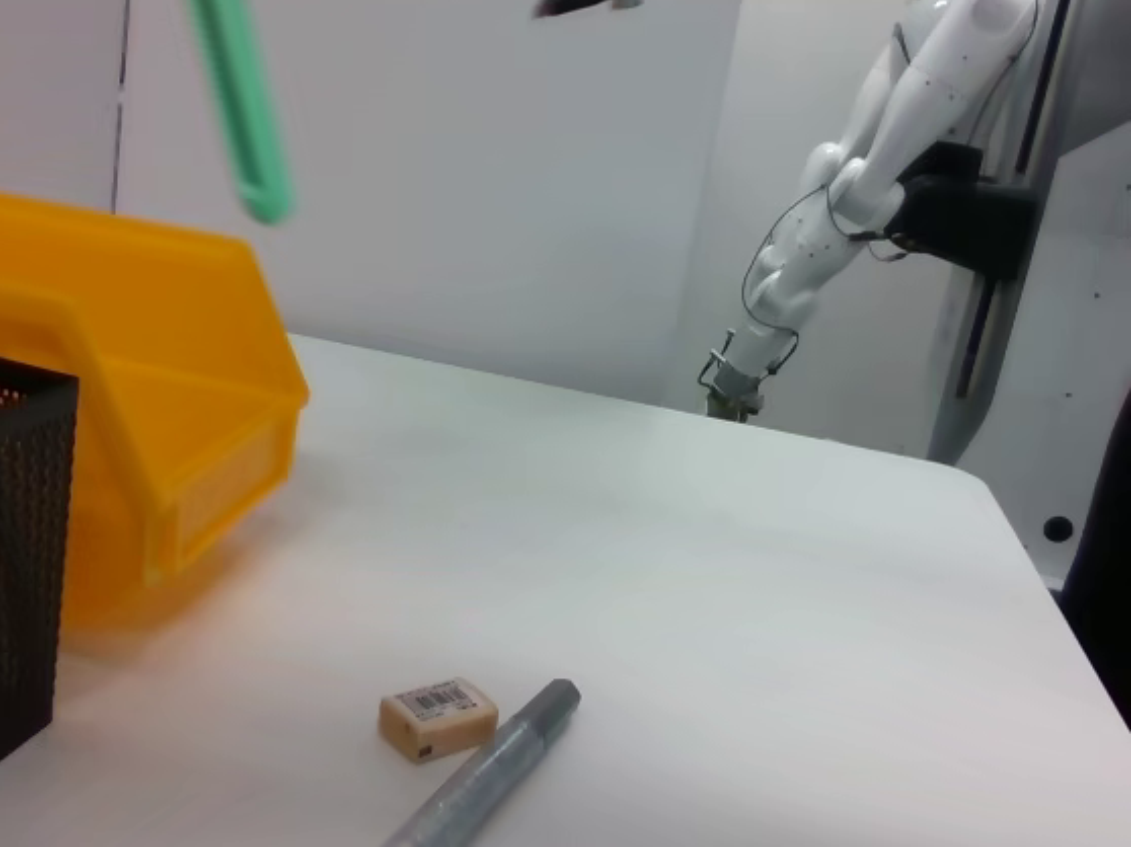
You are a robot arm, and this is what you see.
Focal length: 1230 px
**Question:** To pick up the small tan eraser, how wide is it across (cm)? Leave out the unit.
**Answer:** 2

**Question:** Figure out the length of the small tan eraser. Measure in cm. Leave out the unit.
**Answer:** 4

